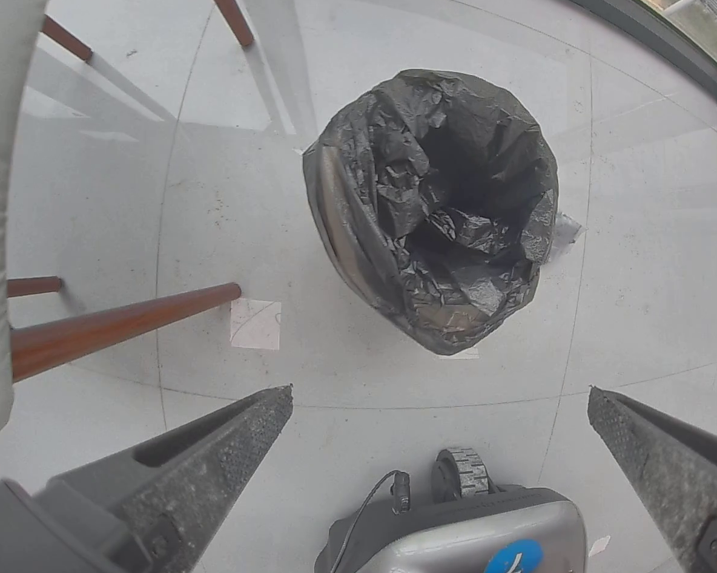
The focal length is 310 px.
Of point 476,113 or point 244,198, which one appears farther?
point 244,198

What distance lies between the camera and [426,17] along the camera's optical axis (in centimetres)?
44.3

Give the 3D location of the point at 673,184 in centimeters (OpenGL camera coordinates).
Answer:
(80.6, 24.3, -52.7)

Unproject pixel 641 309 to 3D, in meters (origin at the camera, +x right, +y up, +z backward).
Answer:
(0.680, -0.082, -0.577)

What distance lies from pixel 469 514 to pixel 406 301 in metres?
0.365

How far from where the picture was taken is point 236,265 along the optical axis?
0.506 meters

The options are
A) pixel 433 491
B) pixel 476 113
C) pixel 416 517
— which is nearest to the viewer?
pixel 476 113

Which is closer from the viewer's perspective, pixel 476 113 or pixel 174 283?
pixel 476 113

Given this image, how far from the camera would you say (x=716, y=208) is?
1.795 feet

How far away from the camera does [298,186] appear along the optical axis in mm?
491

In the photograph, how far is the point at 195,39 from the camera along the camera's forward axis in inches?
16.97

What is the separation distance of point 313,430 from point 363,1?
784mm

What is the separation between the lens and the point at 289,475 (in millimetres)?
575

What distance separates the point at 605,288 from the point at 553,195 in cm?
48.5

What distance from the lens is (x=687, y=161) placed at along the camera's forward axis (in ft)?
1.696

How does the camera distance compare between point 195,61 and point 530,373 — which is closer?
point 195,61

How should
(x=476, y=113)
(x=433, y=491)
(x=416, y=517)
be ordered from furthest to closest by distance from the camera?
(x=433, y=491) > (x=416, y=517) > (x=476, y=113)

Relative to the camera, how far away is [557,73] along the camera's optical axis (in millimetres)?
471

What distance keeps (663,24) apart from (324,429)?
4.199 feet

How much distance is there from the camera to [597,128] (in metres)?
0.495

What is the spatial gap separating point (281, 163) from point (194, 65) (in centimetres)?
24.6

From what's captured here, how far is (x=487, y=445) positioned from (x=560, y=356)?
0.244 metres

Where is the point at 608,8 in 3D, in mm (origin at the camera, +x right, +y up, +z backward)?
(559, 650, -401)
